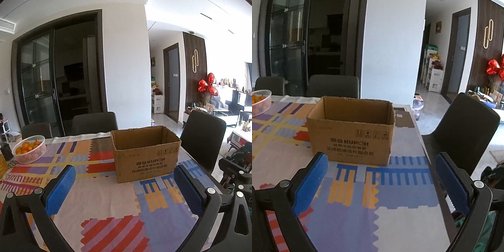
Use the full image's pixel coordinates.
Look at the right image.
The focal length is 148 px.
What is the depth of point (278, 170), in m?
0.335
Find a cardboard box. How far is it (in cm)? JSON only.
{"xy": [353, 131], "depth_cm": 35.7}
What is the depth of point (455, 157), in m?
0.719
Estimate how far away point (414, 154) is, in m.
0.478
